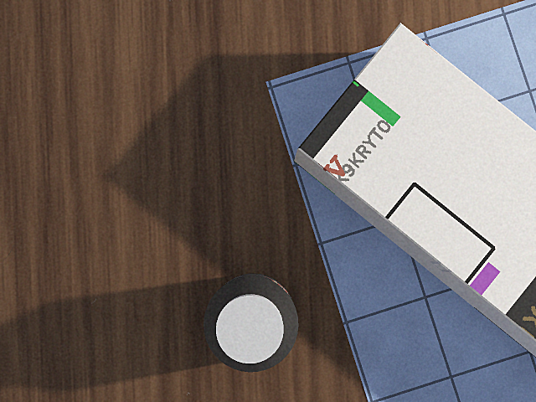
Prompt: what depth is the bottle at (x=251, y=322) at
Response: About 40.3 cm from the camera.

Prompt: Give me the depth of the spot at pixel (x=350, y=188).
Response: About 43.2 cm.

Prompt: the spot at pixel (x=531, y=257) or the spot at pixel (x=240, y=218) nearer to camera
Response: The spot at pixel (x=531, y=257) is closer.

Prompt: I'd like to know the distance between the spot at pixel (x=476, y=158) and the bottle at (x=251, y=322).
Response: Approximately 13.3 cm.

